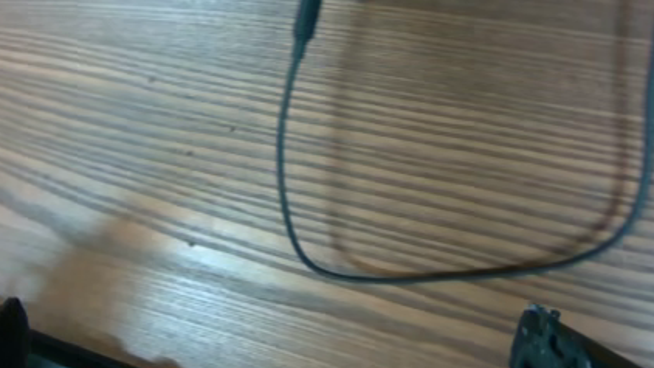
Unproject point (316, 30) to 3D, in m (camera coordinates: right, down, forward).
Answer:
(-0.006, -0.086, 0.278)

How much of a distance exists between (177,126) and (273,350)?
6.22 inches

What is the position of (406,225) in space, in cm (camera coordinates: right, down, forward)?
(4.4, 2.3, 29.4)

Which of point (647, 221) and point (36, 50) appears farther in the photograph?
point (36, 50)

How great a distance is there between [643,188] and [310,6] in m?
0.190

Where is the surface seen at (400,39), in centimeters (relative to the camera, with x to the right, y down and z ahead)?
(3.9, -7.7, 27.0)

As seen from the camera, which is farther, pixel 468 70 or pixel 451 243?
pixel 451 243

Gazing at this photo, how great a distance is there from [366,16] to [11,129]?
270 mm

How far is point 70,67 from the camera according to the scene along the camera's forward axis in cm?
32.2

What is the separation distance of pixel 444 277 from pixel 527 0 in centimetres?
15.2

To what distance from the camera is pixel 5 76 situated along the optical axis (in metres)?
0.337

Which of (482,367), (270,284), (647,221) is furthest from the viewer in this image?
(270,284)

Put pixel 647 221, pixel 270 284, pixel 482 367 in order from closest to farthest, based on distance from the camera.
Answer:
1. pixel 647 221
2. pixel 482 367
3. pixel 270 284

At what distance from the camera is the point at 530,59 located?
25.8 cm

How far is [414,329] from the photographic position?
0.307 m

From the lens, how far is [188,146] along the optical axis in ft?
1.031

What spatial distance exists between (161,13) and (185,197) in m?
0.119

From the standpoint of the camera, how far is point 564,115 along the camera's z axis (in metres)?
0.261

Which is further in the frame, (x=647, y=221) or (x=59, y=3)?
(x=59, y=3)

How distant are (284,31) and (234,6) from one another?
3.4 centimetres

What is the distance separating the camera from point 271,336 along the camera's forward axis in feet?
1.090

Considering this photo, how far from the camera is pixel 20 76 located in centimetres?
33.3

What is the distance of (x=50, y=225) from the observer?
1.173 feet
